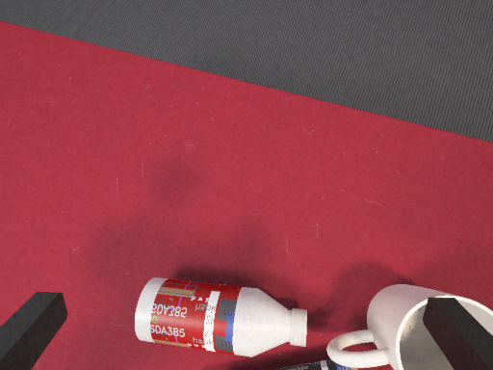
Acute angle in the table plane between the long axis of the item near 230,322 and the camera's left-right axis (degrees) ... 5
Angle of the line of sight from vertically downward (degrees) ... 16
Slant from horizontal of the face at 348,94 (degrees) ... 0
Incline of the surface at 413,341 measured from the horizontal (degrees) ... 0
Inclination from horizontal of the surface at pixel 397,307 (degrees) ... 90
